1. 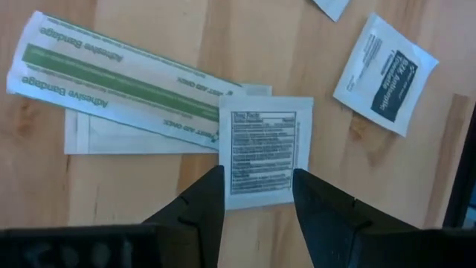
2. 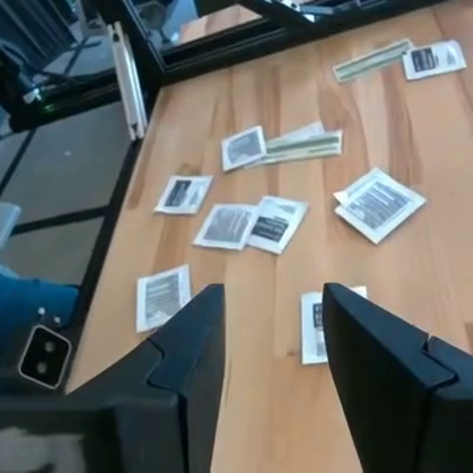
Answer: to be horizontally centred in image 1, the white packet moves left.
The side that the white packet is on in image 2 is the left.
